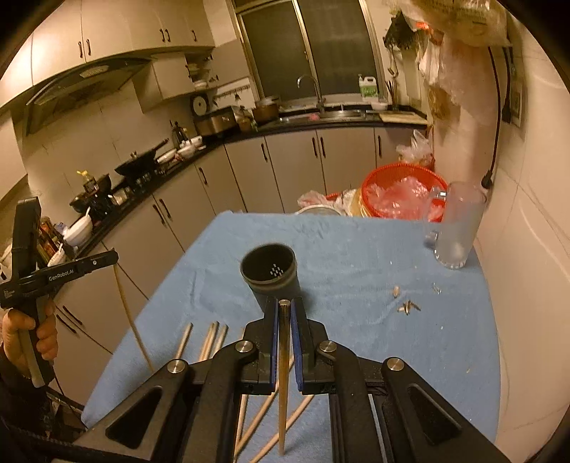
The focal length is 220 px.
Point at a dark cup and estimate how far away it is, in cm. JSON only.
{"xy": [268, 269], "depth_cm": 35.4}
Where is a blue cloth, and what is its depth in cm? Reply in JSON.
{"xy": [353, 263], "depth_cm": 41.0}
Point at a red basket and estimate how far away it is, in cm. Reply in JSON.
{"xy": [387, 176], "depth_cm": 76.1}
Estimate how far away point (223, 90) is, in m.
1.684
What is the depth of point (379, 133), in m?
1.101
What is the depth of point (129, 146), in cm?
125.5
